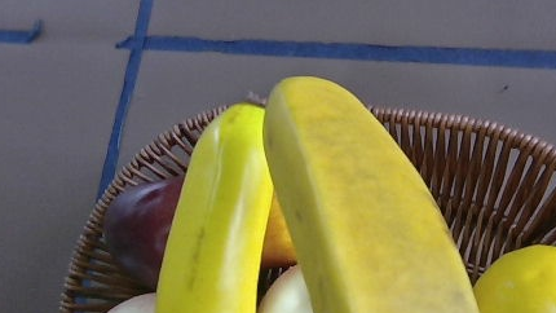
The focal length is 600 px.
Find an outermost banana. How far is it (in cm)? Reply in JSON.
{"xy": [393, 304], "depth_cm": 12.6}
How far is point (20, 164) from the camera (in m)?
0.41
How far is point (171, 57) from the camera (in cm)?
39.1
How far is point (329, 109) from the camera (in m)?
0.16
